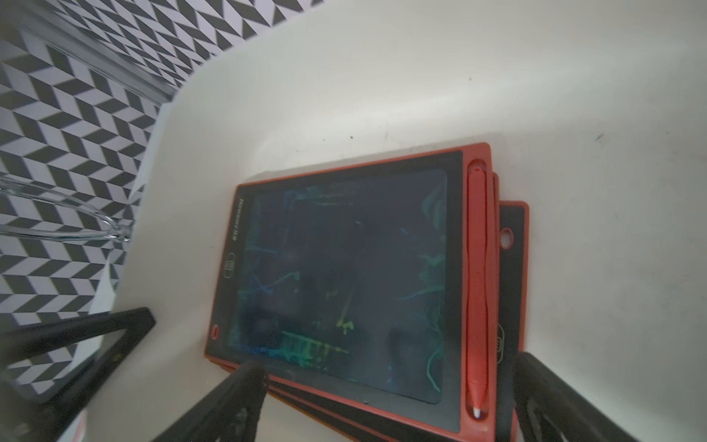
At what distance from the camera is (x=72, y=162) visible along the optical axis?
1.337 feet

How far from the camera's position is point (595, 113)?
0.425 ft

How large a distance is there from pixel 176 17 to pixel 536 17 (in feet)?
1.241

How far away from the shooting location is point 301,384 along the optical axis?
0.157 meters

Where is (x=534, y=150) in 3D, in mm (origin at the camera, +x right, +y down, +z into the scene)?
(97, -41, 140)

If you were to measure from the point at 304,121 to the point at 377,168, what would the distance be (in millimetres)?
93

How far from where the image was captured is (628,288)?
11.4 cm

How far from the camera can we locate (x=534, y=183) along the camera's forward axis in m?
0.139

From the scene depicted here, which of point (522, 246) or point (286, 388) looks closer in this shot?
point (522, 246)

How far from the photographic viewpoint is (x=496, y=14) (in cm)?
11.8

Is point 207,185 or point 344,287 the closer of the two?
point 344,287

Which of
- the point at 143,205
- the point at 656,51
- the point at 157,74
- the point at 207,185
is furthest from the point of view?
the point at 157,74

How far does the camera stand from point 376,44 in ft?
0.467

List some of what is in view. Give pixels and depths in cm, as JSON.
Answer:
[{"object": "top writing tablet", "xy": [341, 283], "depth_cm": 15.7}, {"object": "red stylus", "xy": [476, 286], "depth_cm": 11.8}]

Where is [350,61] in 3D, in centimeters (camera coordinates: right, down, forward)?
(-0.8, -9.8, 15.7)

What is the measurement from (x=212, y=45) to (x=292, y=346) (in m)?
0.361

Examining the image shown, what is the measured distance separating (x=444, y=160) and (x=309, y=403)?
160 mm

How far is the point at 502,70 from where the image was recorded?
0.143 metres
